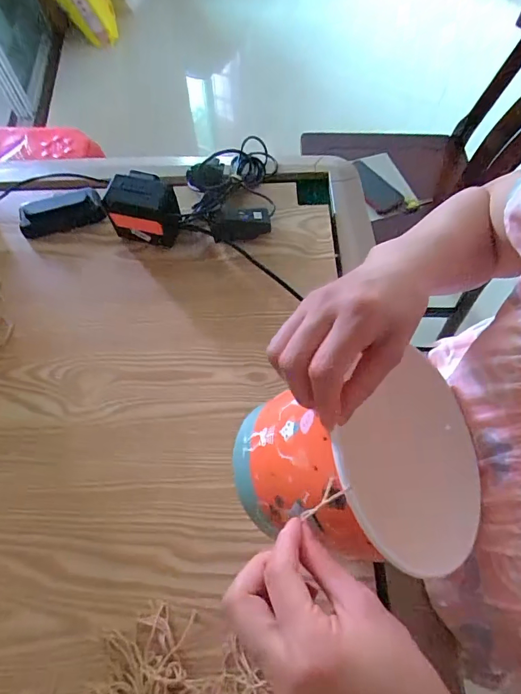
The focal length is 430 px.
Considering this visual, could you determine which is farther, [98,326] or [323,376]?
[98,326]

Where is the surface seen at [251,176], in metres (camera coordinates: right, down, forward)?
(-0.012, -0.232, 0.580)

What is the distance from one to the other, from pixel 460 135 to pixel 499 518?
1065 millimetres

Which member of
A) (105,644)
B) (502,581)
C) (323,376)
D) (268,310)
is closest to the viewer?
(323,376)

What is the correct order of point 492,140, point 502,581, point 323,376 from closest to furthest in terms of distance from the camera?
1. point 323,376
2. point 502,581
3. point 492,140

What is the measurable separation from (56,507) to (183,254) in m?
0.32

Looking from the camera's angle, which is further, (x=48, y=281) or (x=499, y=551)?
(x=48, y=281)

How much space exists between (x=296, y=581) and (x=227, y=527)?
0.698ft

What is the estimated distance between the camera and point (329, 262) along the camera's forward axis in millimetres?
546

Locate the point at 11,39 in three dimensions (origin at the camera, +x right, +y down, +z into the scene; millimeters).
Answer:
(-1029, -1275, 1760)

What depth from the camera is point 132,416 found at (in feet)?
1.51

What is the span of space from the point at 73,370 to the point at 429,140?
1058 millimetres

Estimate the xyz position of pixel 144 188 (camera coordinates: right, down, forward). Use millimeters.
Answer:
(-138, -188, 506)

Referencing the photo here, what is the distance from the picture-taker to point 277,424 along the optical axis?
1.047 feet

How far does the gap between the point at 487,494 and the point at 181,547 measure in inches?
10.68

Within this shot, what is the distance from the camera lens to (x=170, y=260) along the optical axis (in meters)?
0.55

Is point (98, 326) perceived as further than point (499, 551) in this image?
Yes

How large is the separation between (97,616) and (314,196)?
54.6 cm

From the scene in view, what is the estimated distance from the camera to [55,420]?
1.499ft

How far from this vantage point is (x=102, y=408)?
464 mm

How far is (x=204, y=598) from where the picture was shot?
38.4cm

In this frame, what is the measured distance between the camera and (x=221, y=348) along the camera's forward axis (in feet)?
1.61

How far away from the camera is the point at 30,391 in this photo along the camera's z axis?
0.47 meters
